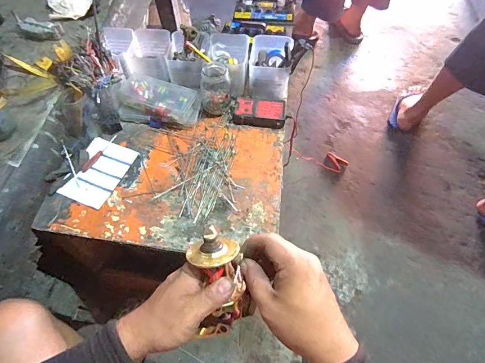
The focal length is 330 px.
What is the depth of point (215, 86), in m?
0.656
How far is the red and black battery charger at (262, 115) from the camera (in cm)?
69.5
